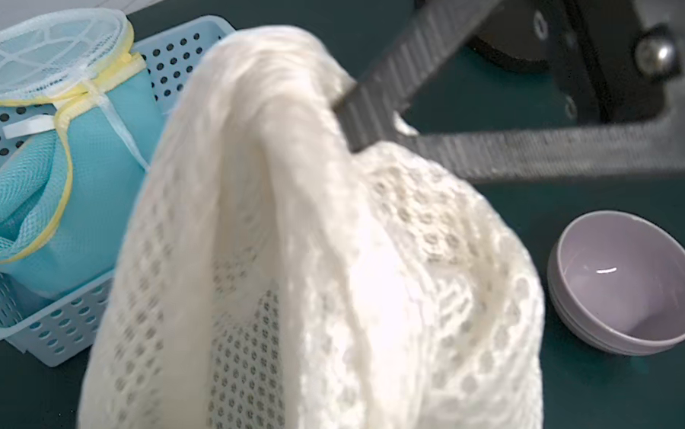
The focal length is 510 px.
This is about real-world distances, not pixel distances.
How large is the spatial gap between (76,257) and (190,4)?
1.348ft

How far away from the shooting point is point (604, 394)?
1.380 ft

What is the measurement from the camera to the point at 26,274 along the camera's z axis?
1.226 ft

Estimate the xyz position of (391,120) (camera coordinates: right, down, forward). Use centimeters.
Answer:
(1.0, -1.7, 10.4)

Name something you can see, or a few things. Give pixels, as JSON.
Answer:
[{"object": "mesh", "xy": [313, 305]}]

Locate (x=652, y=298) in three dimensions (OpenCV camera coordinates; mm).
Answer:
(260, 66, 439)

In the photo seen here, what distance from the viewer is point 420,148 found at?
0.105m

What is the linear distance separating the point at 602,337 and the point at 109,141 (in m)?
0.430

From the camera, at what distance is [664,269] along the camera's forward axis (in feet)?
1.427

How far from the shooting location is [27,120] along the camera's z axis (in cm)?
40.7

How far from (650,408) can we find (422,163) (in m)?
0.422

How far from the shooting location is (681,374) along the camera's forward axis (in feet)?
1.427

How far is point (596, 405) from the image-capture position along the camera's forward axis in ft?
1.361

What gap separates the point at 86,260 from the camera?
385 millimetres
